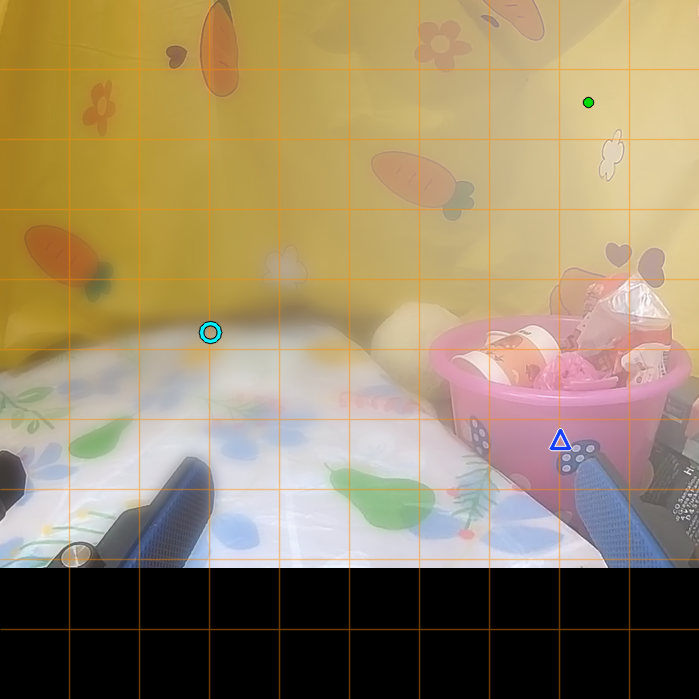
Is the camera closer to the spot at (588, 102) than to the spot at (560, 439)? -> no
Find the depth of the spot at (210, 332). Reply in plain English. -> Its depth is about 61.2 centimetres.
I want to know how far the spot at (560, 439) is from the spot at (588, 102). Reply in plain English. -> roughly 48.1 centimetres
